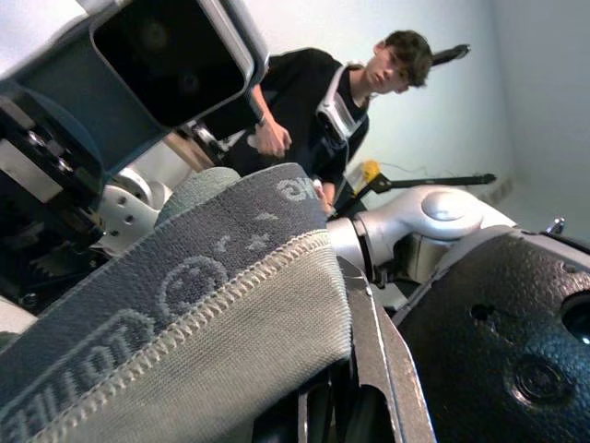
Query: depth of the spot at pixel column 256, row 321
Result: 6.2 cm
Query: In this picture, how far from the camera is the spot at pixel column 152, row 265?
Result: 6.7 cm
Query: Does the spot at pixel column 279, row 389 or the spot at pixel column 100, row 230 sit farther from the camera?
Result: the spot at pixel column 100, row 230
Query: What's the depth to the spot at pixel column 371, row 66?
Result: 112.0 cm
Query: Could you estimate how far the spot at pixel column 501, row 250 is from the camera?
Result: 24.7 cm
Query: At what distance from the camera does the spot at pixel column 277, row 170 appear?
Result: 8.4 cm
